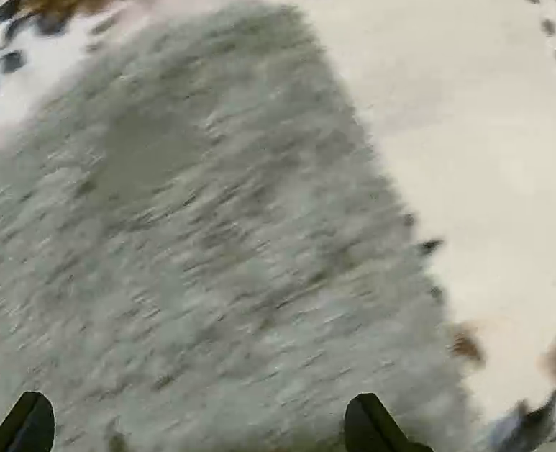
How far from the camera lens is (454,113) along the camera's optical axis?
0.24m

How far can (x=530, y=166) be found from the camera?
9.21 inches

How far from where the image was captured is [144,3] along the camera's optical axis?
11.09 inches

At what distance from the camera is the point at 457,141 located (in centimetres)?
24.3

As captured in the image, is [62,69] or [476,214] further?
[62,69]

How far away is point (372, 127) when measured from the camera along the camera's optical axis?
0.823 feet

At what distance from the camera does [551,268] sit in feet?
0.73

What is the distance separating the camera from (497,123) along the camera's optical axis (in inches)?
9.45

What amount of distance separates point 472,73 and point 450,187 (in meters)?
0.07

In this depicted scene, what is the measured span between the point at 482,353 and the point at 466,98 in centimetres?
14.6

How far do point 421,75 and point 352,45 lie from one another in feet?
0.15

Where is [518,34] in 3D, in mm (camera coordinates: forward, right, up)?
(241, 162, 128)

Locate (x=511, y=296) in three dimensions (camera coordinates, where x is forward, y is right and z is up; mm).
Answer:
(226, 135, -35)

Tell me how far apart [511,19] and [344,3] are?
0.370 feet

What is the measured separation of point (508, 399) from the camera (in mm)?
215

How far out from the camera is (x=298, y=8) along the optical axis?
0.26 meters

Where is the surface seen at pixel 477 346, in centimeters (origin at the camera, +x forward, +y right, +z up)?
(22.4, 11.4, -6.3)

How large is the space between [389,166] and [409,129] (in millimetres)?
26

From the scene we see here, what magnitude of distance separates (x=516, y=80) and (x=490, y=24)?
0.04 m
